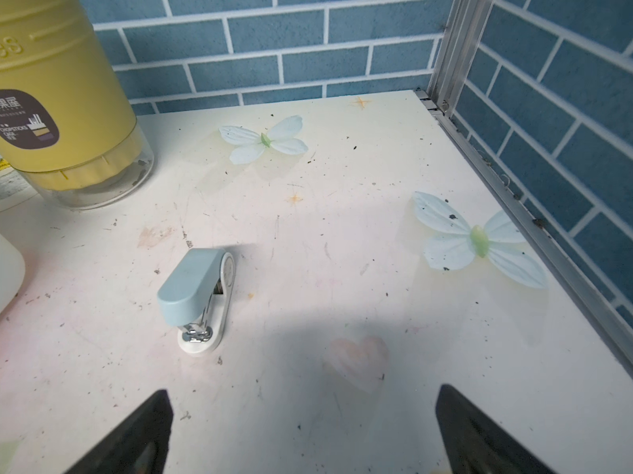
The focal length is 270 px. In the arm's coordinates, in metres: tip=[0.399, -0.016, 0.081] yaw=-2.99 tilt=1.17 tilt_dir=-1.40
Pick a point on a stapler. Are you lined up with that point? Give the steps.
Stapler: at (194, 283)
Going straight down, the gripper lands at: (304, 432)
Error right in the picture ≈ -0.061 m
Error up in the picture ≈ 0.060 m
Picture right, in the arm's axes = (cos(yaw), sin(yaw)) = (cos(-2.99), sin(-2.99)) = (-0.989, -0.151)
Picture up, in the arm's axes = (-sin(yaw), cos(yaw)) = (0.151, -0.989)
Move = error right * picture right + error up * picture up = -0.061 * (-0.989, -0.151) + 0.060 * (0.151, -0.989) = (0.069, -0.050) m
Target = tip + move = (0.399, -0.016) + (0.069, -0.050) = (0.468, -0.066) m
Length of the move = sqrt(0.069^2 + (-0.050)^2) = 0.085 m
Lined up (within 0.02 m)? 0.085 >= 0.02, so no
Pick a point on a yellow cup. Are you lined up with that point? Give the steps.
Yellow cup: at (24, 81)
Going straight down, the gripper lands at: (304, 432)
Error right in the picture ≈ -0.183 m
Error up in the picture ≈ 0.168 m
Picture right, in the arm's axes = (cos(yaw), sin(yaw)) = (cos(-2.99), sin(-2.99)) = (-0.989, -0.151)
Picture up, in the arm's axes = (-sin(yaw), cos(yaw)) = (0.151, -0.989)
Move = error right * picture right + error up * picture up = -0.183 * (-0.989, -0.151) + 0.168 * (0.151, -0.989) = (0.206, -0.139) m
Target = tip + move = (0.399, -0.016) + (0.206, -0.139) = (0.605, -0.155) m
Length of the move = sqrt(0.206^2 + (-0.139)^2) = 0.249 m
Lined up (within 0.02 m)? 0.249 >= 0.02, so no
